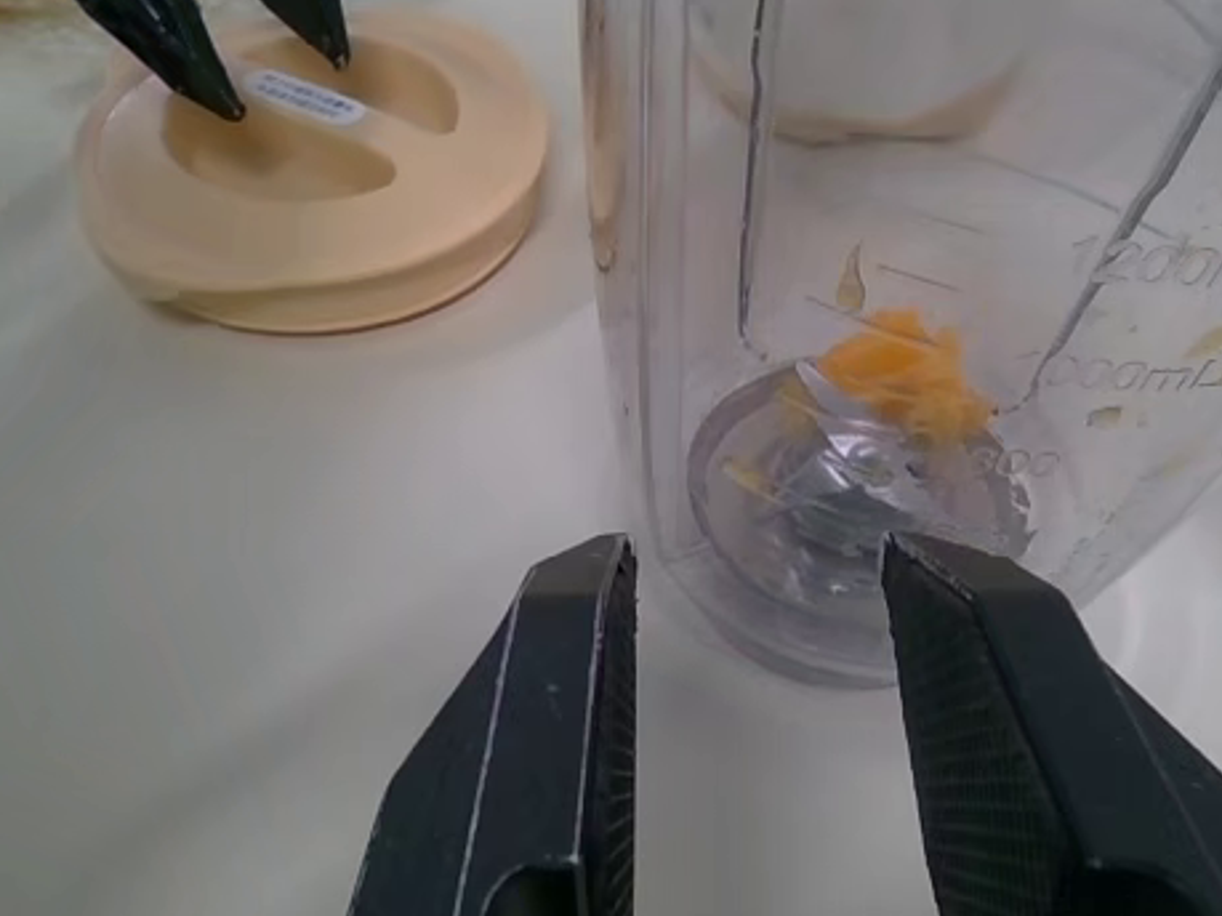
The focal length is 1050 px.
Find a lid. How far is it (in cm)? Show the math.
Location: (371, 187)
Edges: (81, 194), (545, 157)
Span in pixels = sqrt((545 - 81)^2 + (194 - 157)^2) = 465 px
Real span: about 12.5 cm
Distance = focal length * real span / span in pixels = 1050 * 12.5 / 465 = 28.2 cm
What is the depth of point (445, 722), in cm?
6.8
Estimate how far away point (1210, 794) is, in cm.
6.2
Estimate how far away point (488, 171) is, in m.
0.294
